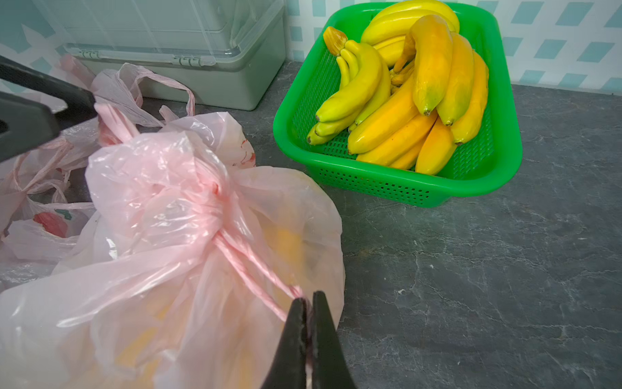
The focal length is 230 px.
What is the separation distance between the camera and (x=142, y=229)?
0.109 meters

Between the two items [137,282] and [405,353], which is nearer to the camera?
[137,282]

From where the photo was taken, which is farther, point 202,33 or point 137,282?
point 202,33

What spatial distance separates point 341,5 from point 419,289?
0.507 m

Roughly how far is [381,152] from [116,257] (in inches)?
10.52

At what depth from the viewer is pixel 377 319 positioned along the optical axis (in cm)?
25.6

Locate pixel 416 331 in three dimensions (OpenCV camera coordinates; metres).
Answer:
(0.109, 0.133, 0.247)

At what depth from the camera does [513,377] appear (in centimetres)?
22.3

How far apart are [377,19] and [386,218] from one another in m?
0.319

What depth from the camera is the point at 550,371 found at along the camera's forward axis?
0.730 ft

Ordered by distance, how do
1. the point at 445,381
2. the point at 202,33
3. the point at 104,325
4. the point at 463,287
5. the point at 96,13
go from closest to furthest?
1. the point at 104,325
2. the point at 445,381
3. the point at 463,287
4. the point at 202,33
5. the point at 96,13

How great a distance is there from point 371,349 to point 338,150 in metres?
0.257

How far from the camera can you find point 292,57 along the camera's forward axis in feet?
1.899

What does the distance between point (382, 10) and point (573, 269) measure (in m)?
0.435

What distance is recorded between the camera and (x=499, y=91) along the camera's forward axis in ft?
0.922

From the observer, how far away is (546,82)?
0.449m

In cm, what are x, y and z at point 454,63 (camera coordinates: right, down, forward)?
(16.5, -14.1, 26.3)

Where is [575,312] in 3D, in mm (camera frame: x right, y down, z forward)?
(268, 111, 243)

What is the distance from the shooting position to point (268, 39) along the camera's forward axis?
0.436 m

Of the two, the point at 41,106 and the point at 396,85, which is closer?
the point at 41,106

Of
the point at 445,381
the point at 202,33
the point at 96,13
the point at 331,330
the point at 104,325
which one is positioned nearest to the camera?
the point at 331,330

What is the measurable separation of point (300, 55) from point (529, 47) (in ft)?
1.496

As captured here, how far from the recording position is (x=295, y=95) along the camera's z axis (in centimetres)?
32.2
